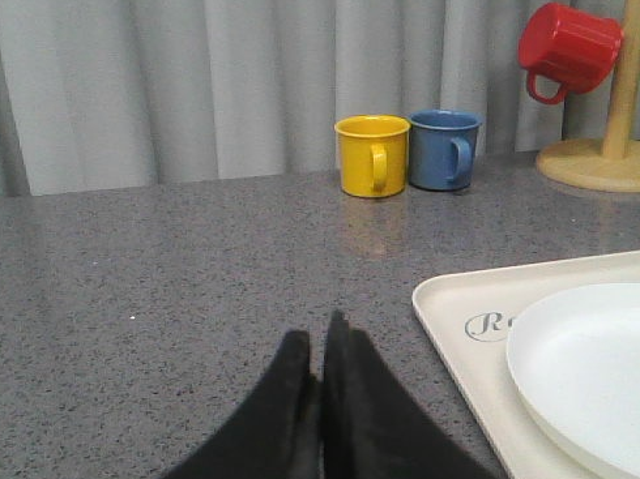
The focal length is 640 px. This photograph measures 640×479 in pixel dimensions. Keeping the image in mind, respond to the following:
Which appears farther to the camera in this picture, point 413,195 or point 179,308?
point 413,195

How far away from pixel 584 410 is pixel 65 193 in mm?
561

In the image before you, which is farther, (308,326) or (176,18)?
(176,18)

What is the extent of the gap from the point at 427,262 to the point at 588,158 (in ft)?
0.963

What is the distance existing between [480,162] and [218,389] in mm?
478

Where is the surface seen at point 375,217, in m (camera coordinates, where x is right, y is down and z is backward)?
(0.053, -0.021, -0.610)

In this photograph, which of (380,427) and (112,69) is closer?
(380,427)

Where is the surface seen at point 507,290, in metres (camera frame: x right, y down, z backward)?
(0.136, 0.037, -0.466)

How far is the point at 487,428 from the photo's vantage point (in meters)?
0.327

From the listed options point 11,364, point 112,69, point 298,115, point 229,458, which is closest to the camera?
point 229,458

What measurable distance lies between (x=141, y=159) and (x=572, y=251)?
44.6 cm

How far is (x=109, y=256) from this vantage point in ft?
1.807

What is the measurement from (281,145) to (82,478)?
0.462 meters

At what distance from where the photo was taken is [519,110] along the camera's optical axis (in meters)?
0.764

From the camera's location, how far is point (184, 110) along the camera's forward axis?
0.696 meters

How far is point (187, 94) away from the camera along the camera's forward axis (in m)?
0.689

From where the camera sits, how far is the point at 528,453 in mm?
322

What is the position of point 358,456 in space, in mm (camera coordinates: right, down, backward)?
(5, 26, -79)

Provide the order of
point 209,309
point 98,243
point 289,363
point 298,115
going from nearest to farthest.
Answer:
point 289,363 < point 209,309 < point 98,243 < point 298,115

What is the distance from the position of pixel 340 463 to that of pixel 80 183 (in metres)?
0.665

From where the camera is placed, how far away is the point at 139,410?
14.42 inches

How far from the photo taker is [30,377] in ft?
1.309

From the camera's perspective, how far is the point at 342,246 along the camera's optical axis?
0.553 meters
